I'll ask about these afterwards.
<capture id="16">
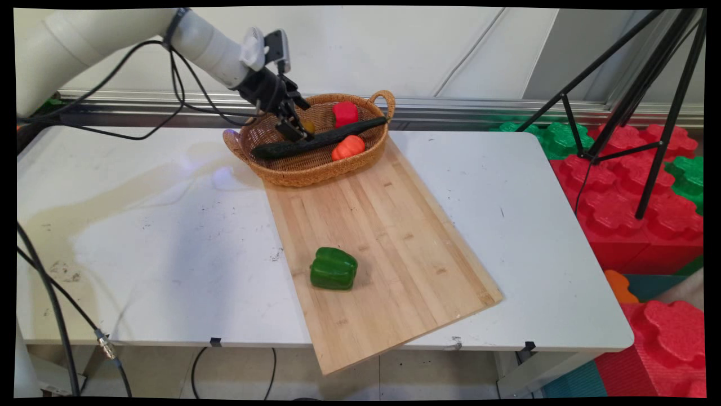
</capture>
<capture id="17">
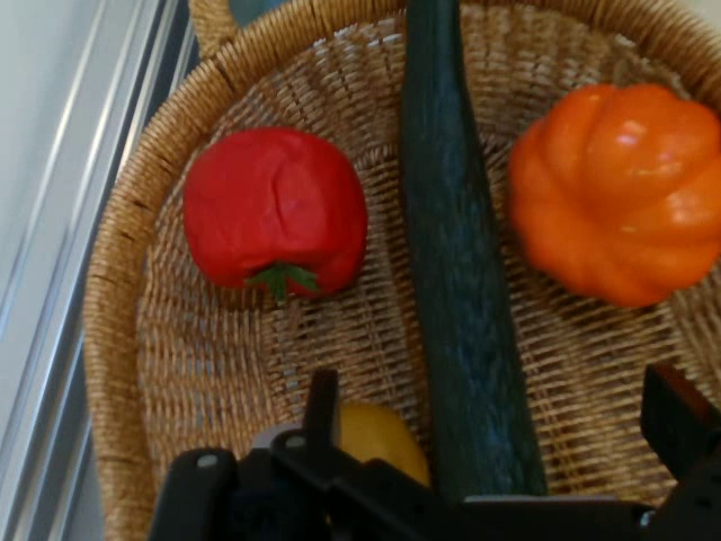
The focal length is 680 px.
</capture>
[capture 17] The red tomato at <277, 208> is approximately 7 cm in width.
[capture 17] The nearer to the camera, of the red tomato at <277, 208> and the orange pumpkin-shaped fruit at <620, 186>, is the orange pumpkin-shaped fruit.
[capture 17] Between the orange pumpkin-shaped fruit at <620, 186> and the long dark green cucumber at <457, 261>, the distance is 6 cm.
